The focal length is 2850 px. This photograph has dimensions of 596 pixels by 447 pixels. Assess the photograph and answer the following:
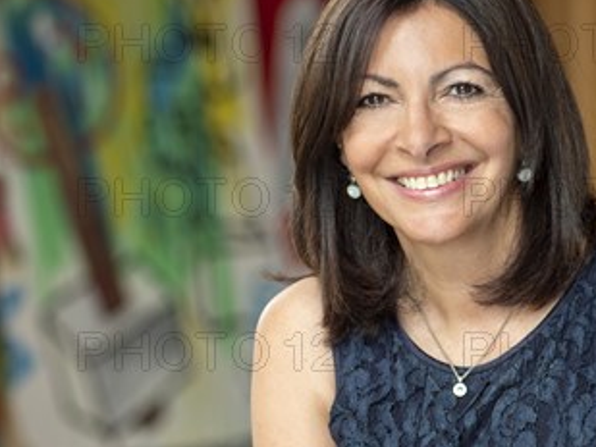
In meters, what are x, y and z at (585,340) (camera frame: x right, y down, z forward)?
(0.30, 0.12, 2.97)

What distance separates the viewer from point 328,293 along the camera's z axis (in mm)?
3150

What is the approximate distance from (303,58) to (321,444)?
429 millimetres

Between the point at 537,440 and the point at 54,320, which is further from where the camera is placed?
the point at 54,320

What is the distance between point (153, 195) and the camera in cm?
684

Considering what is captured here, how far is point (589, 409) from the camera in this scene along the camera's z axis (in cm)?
293

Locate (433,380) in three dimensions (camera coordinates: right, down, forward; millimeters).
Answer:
(146, 170, 3074)

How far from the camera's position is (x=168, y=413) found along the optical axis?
6824mm

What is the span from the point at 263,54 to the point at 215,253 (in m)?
0.58

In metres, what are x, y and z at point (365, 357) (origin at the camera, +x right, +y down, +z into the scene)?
(0.07, 0.15, 3.12)

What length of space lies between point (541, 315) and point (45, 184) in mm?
3604

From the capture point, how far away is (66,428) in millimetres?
6573

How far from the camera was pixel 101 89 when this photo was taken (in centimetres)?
674

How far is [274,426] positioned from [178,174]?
3.85 meters

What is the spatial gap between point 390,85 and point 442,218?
0.15 m

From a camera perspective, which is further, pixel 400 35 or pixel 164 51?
pixel 164 51

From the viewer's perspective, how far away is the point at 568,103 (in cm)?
296

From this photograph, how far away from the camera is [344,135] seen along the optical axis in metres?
3.00

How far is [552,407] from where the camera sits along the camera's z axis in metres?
2.96

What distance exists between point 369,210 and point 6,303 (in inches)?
131

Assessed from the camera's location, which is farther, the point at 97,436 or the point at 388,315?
the point at 97,436
